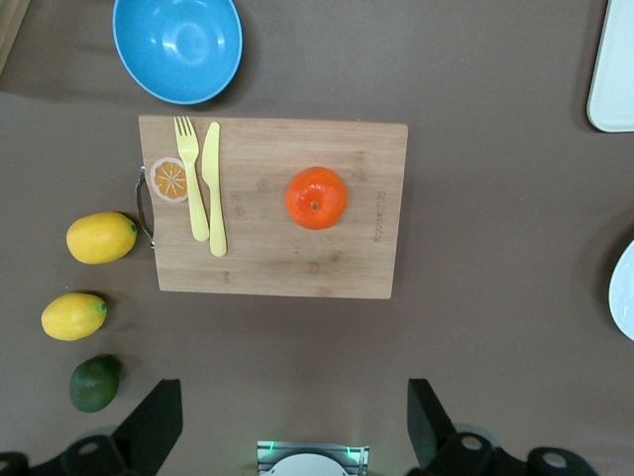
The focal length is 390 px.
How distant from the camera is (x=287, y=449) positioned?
0.657 meters

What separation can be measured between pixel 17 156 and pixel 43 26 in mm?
165

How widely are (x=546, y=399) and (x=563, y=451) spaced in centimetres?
63.1

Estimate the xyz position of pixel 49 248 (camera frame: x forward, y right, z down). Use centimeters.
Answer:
(53.8, -38.3, 0.9)

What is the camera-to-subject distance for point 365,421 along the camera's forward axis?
63.3 centimetres

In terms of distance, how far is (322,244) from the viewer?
51.7 centimetres

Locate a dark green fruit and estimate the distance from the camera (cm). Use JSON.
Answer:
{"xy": [95, 383], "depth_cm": 55.8}

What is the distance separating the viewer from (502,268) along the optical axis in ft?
1.772

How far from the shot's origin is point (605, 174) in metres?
0.495

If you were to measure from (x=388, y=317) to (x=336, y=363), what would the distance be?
0.366 feet

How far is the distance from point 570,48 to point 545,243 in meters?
0.244

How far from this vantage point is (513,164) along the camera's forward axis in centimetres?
49.2

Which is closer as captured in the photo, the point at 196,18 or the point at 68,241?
the point at 196,18

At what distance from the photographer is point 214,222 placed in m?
0.504

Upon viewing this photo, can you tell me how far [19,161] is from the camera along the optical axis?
49.8 centimetres

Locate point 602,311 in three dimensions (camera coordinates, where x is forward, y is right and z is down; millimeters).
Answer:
(562, 417, 103)

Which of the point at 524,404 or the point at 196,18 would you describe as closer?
the point at 196,18

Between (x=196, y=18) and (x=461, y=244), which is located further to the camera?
(x=461, y=244)
